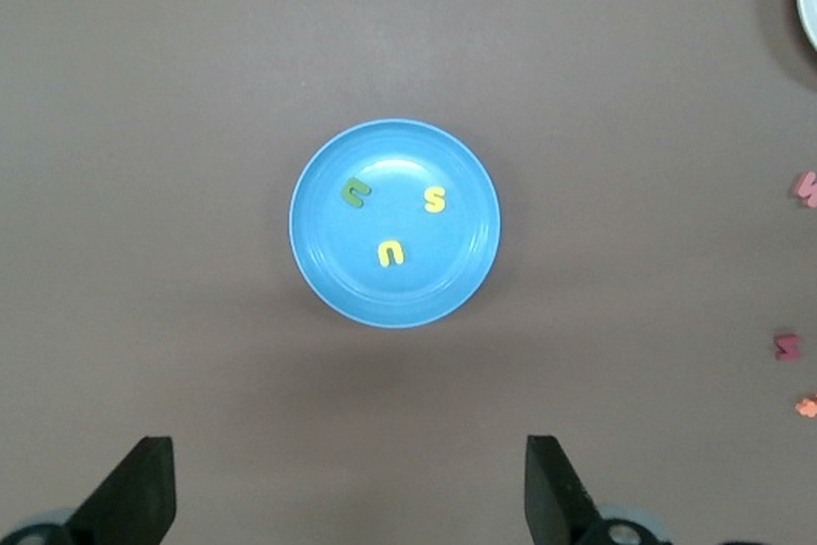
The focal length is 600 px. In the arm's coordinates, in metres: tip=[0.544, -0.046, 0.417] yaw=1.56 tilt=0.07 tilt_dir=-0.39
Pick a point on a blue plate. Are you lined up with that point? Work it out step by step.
Blue plate: pixel (393, 213)
Where the gripper would land: (390, 222)
Gap right in the picture ~ 0.003 m
Gap up in the picture ~ 0.009 m
Picture right, in the arm's axes = (cos(yaw), sin(yaw)) = (cos(1.56), sin(1.56)) = (0.011, 1.000)
Picture up, in the arm's axes = (-sin(yaw), cos(yaw)) = (-1.000, 0.011)
Move = gap right * picture right + gap up * picture up = 0.003 * (0.011, 1.000) + 0.009 * (-1.000, 0.011) = (-0.009, 0.003) m
New position = tip + move = (0.544, -0.046) + (-0.009, 0.003) = (0.535, -0.043) m
Distance to move = sqrt((-0.009)**2 + 0.003**2) = 0.009 m
Lined up (within 0.02 m)? 0.009 < 0.02, so yes
